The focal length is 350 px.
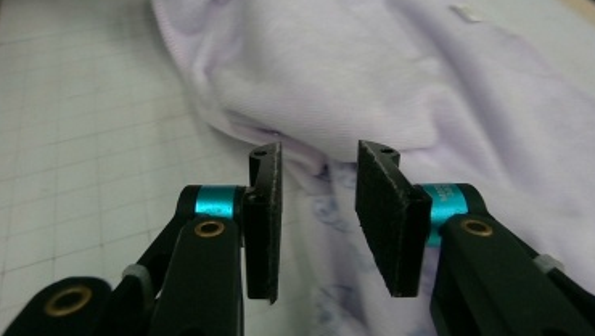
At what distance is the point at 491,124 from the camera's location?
9.63 inches

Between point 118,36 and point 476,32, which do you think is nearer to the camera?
point 118,36

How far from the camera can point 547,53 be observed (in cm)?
29.7

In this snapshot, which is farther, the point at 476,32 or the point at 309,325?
the point at 476,32

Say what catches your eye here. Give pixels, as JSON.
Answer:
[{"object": "cloth", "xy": [362, 71]}]

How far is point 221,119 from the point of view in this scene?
20.6cm

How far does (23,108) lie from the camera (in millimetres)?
227

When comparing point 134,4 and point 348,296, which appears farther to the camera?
point 134,4

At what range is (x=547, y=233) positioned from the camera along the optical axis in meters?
0.200

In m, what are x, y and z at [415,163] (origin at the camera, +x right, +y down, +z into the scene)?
(0.069, -0.003, 0.207)

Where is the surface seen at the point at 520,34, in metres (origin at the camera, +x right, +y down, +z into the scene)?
(0.195, -0.117, 0.309)

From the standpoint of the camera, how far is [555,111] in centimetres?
25.6

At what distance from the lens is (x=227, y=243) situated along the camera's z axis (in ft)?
0.213

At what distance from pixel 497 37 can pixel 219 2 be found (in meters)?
0.237

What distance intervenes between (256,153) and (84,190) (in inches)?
5.83

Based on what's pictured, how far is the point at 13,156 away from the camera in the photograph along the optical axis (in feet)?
0.673

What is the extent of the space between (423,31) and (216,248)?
30.1cm

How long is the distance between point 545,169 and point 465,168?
0.053 meters
